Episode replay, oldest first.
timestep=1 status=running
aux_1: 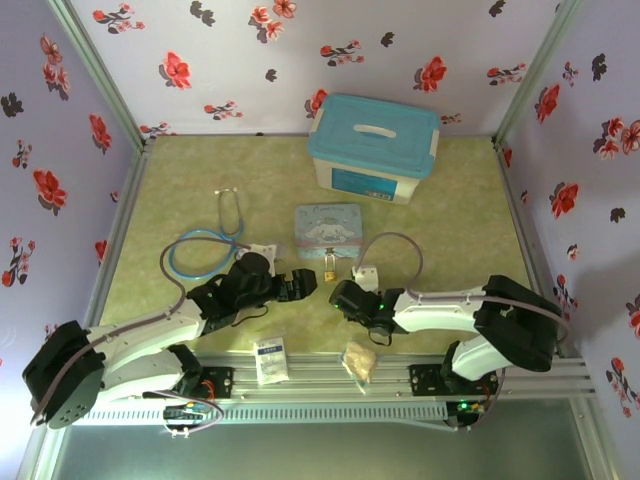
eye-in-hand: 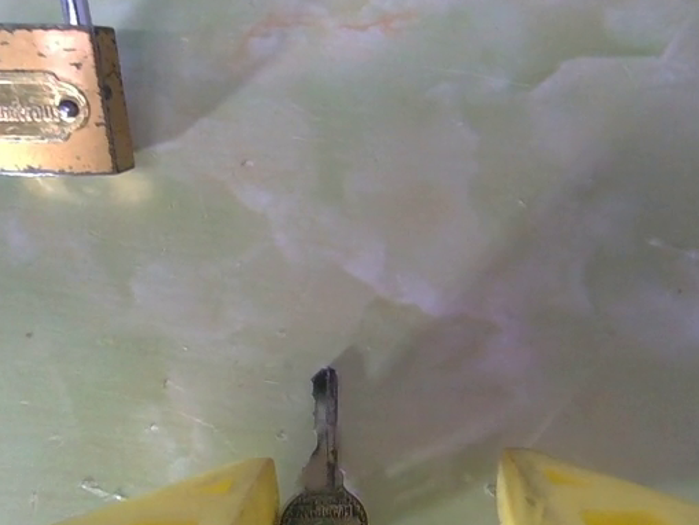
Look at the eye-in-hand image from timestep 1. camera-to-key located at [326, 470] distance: 97 mm
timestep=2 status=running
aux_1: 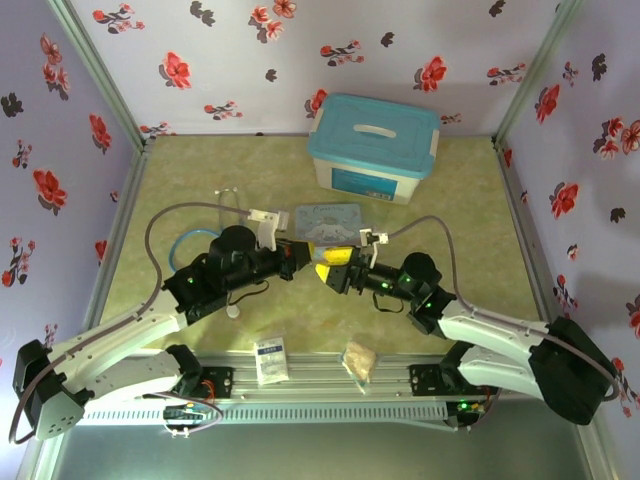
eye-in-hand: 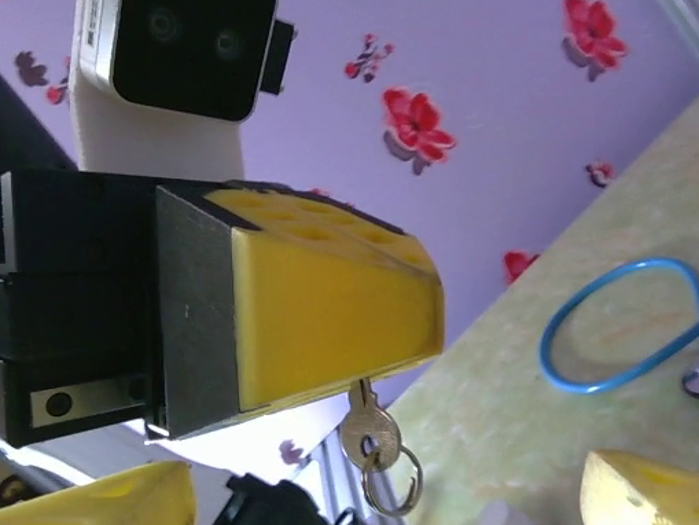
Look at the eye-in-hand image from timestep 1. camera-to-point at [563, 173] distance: 100 mm
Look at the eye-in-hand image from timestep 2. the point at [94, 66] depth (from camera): 137 mm
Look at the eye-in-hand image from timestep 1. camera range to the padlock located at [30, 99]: 97 mm
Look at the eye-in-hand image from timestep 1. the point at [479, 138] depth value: 103 mm
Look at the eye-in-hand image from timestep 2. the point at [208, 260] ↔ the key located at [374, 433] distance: 51 mm
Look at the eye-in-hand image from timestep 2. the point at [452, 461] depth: 499 mm
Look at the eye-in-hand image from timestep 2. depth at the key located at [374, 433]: 115 mm
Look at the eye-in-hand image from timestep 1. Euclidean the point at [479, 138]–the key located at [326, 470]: 69 mm
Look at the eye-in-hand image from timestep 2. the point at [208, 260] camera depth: 108 mm
